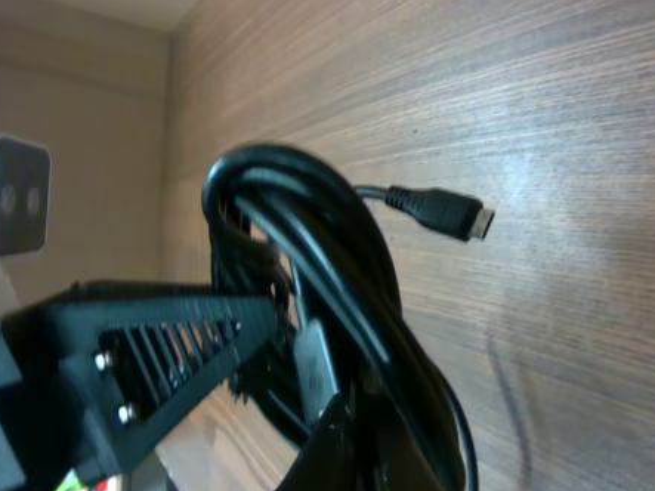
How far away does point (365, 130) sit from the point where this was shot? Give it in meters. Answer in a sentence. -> I'd estimate 0.376 metres.
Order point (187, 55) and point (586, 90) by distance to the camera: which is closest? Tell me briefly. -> Point (586, 90).
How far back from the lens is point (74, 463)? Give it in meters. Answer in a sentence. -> I'd say 0.170 metres.
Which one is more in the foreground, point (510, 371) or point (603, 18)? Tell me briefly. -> Point (603, 18).
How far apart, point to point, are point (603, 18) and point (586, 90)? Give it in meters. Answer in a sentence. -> That's roughly 0.034 metres.
